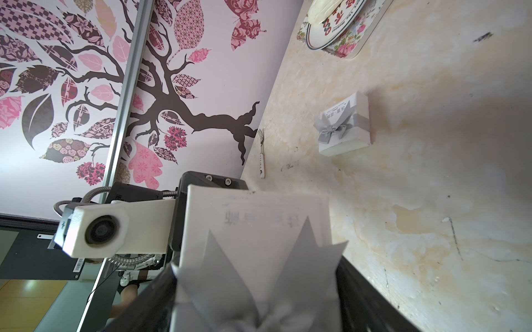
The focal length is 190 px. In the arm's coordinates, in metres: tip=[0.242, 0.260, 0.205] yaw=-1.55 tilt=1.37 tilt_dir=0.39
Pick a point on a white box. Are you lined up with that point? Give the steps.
White box: at (355, 140)
Spot straight below the gripper: (448, 293)
Gap right in the picture ≈ -0.004 m
Gap up in the picture ≈ 0.164 m
Picture right, in the arm's axes = (cos(yaw), sin(yaw)) = (cos(-1.55), sin(-1.55)) = (0.021, -1.000)
Picture up, in the arm's axes = (-sin(yaw), cos(yaw)) = (1.000, 0.021)
Move = gap right × picture right + gap up × picture up = -0.004 × (0.021, -1.000) + 0.164 × (1.000, 0.021) = (0.164, 0.007) m
New position = tip + move = (0.242, 0.260) + (0.164, 0.007) = (0.406, 0.267) m
Length of the move = √(0.164² + 0.007²) = 0.164 m
Lined up (within 0.02 m)? 0.164 ≥ 0.02, so no
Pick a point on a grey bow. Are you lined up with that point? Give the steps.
Grey bow: at (325, 128)
Spot straight below the gripper: (448, 293)
Gap right in the picture ≈ -0.036 m
Gap up in the picture ≈ 0.213 m
Picture right, in the arm's axes = (cos(yaw), sin(yaw)) = (cos(-1.55), sin(-1.55)) = (0.021, -1.000)
Picture up, in the arm's axes = (-sin(yaw), cos(yaw)) = (1.000, 0.021)
Move = gap right × picture right + gap up × picture up = -0.036 × (0.021, -1.000) + 0.213 × (1.000, 0.021) = (0.212, 0.040) m
New position = tip + move = (0.242, 0.260) + (0.212, 0.040) = (0.454, 0.300) m
Length of the move = √(0.212² + 0.040²) = 0.216 m
Lined up (within 0.02 m)? 0.216 ≥ 0.02, so no
